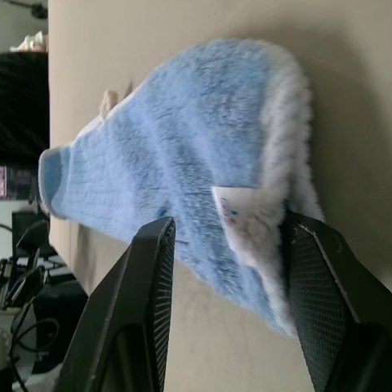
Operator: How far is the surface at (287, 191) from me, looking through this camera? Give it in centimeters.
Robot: Around 8.5 cm
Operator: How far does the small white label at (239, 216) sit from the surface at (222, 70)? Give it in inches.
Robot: Around 1.8 in
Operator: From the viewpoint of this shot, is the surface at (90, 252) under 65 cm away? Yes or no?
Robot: Yes
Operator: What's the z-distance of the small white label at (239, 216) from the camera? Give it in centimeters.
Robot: Around 8.8 cm
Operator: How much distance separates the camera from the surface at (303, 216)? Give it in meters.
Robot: Around 0.080 m
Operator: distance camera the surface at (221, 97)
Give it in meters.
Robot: Around 0.102 m
